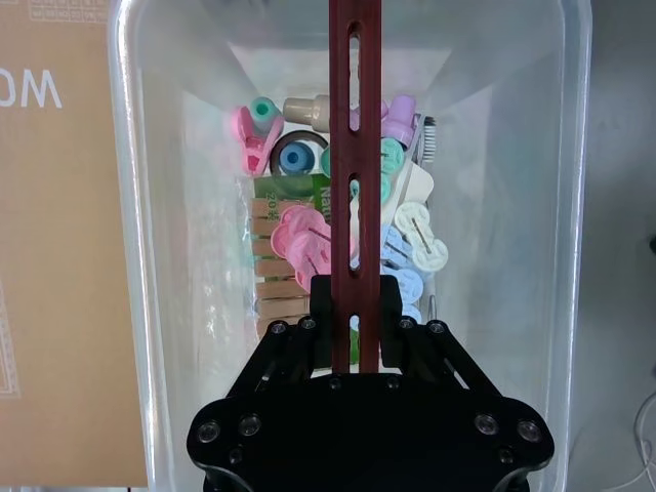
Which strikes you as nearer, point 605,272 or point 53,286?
point 53,286

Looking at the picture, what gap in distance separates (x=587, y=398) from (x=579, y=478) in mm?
248

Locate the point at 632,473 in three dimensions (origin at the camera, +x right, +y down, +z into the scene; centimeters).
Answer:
(86.1, 63.5, 112.1)

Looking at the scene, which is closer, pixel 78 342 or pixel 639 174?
pixel 78 342

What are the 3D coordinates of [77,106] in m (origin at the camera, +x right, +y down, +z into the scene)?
(-0.262, -0.149, 0.421)

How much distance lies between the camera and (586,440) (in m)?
1.112

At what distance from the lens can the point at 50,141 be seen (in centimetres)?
42.9

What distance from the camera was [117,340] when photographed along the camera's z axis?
1.587 ft

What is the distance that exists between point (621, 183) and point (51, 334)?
119.8cm

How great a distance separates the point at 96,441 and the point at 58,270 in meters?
0.230

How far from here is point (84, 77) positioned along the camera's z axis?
414 mm

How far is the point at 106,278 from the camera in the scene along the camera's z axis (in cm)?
46.6

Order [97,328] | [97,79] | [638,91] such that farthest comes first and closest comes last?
[638,91] > [97,328] > [97,79]

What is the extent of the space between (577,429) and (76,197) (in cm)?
131.1

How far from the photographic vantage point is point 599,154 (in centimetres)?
96.2

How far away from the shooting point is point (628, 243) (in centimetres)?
101.2

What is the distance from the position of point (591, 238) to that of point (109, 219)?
1076 millimetres

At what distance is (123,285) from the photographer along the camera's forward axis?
0.468 meters

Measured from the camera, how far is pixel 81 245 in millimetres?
456

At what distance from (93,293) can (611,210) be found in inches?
44.38

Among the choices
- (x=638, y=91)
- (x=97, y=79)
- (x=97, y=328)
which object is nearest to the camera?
(x=97, y=79)

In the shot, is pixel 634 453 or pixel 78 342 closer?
pixel 78 342

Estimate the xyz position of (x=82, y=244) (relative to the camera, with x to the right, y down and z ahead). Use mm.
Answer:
(-278, -3, 456)
